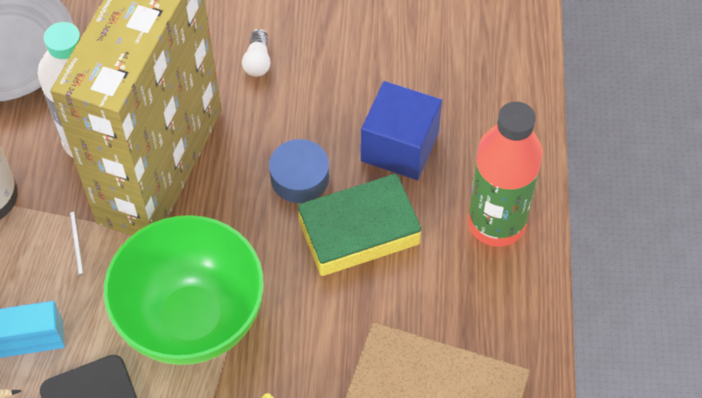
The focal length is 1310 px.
What is the true 3D distance from the cylinder at 299,171 to the cube at 401,130?
About 102 mm

What is the true 3D distance from the box at 138,106 to point 13,390?
About 271 mm

What is the true 3D distance from the bulb at 257,54 to point 412,319?
About 307 mm

What is the true 3D distance from point 670,385 to point 490,317?
About 822 mm

What is the true 3D distance from point 123,160 to point 308,250?
About 204 mm

Could you estimate how far the bulb at 257,54 is from the camera?
About 1269 mm

